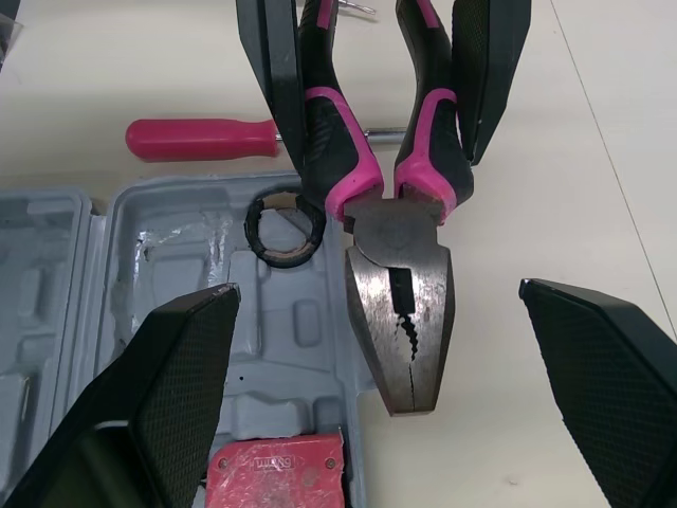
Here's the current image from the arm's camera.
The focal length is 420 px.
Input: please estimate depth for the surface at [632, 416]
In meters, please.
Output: roughly 0.064 meters
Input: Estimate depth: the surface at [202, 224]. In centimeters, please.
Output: roughly 23.5 centimeters
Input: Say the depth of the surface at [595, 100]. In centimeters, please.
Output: roughly 31.0 centimeters
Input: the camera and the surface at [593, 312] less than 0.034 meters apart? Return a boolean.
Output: false
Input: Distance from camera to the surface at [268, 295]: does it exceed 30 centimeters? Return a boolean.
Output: false
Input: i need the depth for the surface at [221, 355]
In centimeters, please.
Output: roughly 8.8 centimeters
